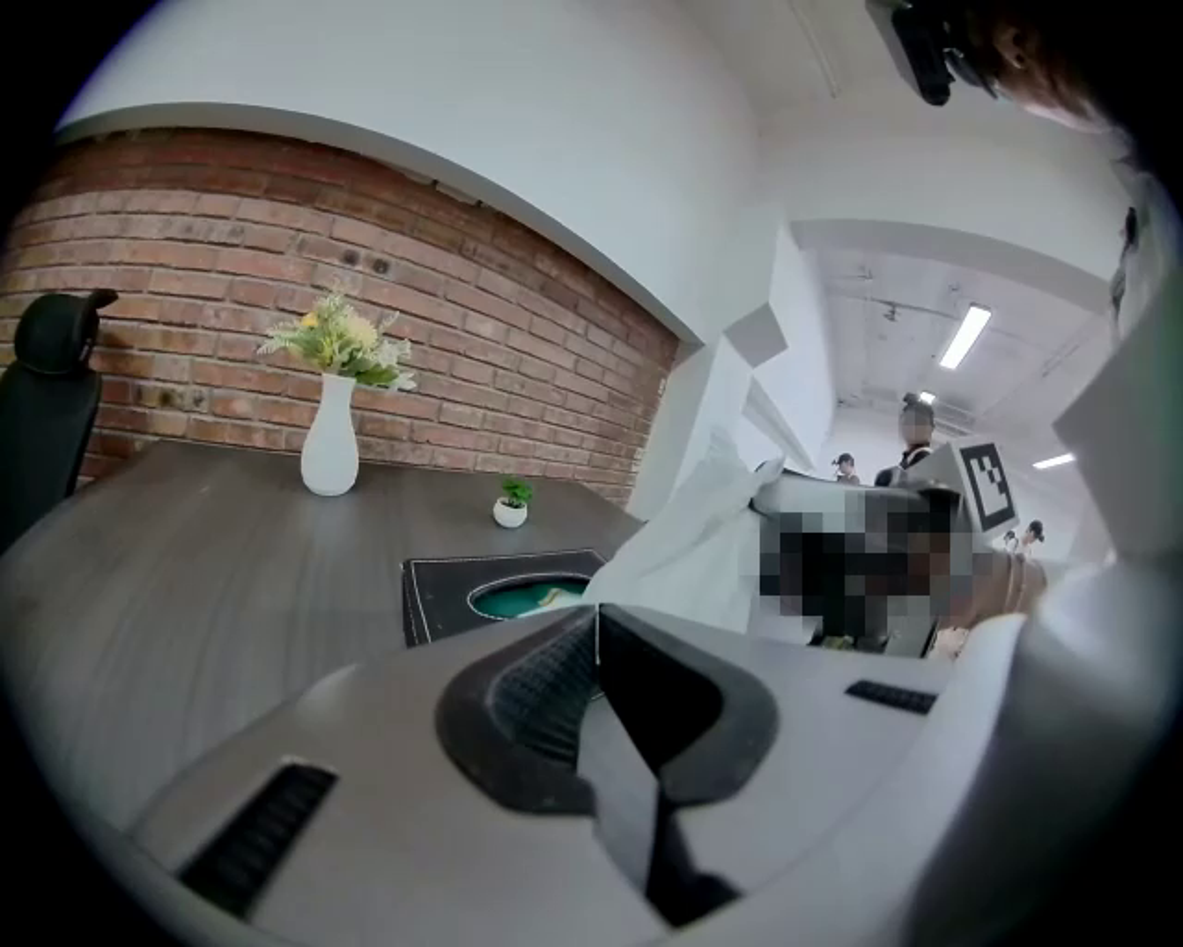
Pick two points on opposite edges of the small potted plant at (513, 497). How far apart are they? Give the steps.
Physical span: about 9.0 cm
Endpoints: (506, 525), (518, 479)
Span in pixels = sqrt((518 - 506)^2 + (525 - 479)^2) = 48 px
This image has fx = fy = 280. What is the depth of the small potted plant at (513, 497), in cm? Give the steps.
Depth = focal length * physical span / span in pixels = 280 * 9.0 / 48 = 52.5 cm
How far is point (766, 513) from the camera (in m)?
0.15
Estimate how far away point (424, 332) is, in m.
0.56
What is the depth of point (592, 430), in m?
0.99
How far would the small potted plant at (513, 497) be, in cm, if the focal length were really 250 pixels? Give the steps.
Depth = focal length * physical span / span in pixels = 250 * 9.0 / 48 = 46.9 cm
